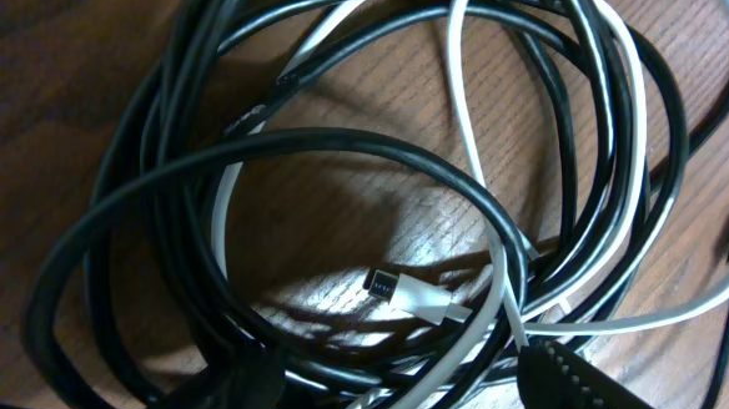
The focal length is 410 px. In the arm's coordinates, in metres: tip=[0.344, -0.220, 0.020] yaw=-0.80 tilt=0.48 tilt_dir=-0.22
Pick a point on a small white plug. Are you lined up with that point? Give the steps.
Small white plug: pixel (398, 289)
Going straight down, the gripper lands at: (360, 315)
Offset right in the image: about 0.010 m
Offset up in the image: about 0.008 m
Image right, in the arm's axes = (cos(yaw), sin(yaw)) = (cos(-0.80), sin(-0.80)) = (0.697, -0.717)
Image up, in the arm's axes = (-sin(yaw), cos(yaw)) = (0.717, 0.697)
Move = offset right * image right + offset up * image up = 0.010 * (0.697, -0.717) + 0.008 * (0.717, 0.697) = (0.013, -0.002) m
Target = tip + move = (0.344, -0.220) + (0.013, -0.002) = (0.357, -0.222) m
Distance to move = sqrt(0.013^2 + (-0.002)^2) = 0.013 m
Lined up (within 0.02 m)? 0.013 < 0.02, so yes
